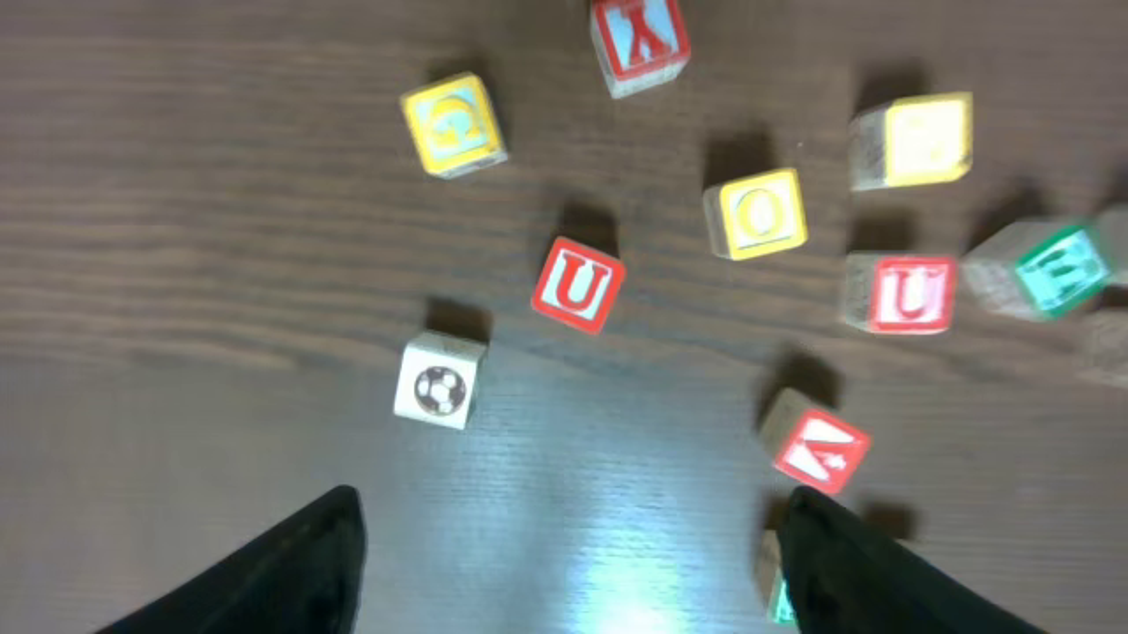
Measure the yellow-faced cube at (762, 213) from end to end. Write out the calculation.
True size: about 3.8 cm
Endpoints: (707, 226), (801, 205)
Size in the image = sqrt((801 - 707)^2 + (226 - 205)^2) = 96 px
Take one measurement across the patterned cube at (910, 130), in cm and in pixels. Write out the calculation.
True size: about 3.1 cm
Endpoints: (908, 99), (916, 183)
Size in the image = sqrt((916 - 908)^2 + (183 - 99)^2) = 84 px
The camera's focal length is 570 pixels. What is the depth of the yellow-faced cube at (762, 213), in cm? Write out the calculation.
Depth = focal length * true size / size in the image = 570 * 3.8 / 96 = 22.6 cm
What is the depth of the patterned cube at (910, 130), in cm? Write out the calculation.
Depth = focal length * true size / size in the image = 570 * 3.1 / 84 = 21.0 cm
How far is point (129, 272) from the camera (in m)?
0.259
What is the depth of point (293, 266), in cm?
25.8
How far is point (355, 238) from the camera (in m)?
0.255
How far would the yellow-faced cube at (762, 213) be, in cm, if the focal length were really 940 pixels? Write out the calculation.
Depth = focal length * true size / size in the image = 940 * 3.8 / 96 = 37.2 cm
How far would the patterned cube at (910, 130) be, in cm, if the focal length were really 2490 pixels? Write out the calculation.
Depth = focal length * true size / size in the image = 2490 * 3.1 / 84 = 91.9 cm
